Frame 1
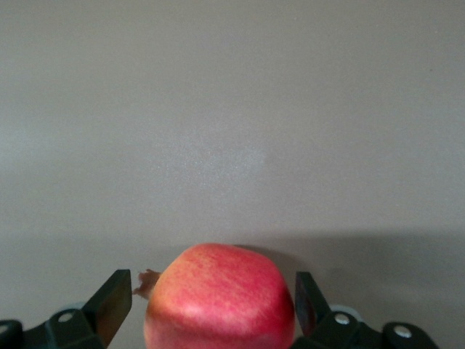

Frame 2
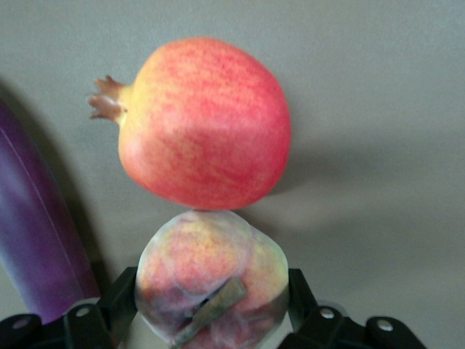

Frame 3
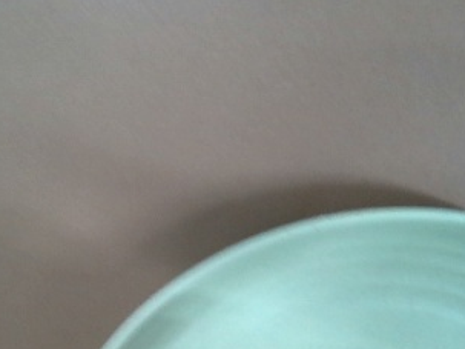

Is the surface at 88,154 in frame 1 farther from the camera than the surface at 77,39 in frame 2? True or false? True.
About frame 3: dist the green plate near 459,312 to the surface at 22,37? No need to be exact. 169 mm.
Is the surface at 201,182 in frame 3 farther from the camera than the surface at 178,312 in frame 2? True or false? True.
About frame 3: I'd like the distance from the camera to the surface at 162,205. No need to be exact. 199 mm.
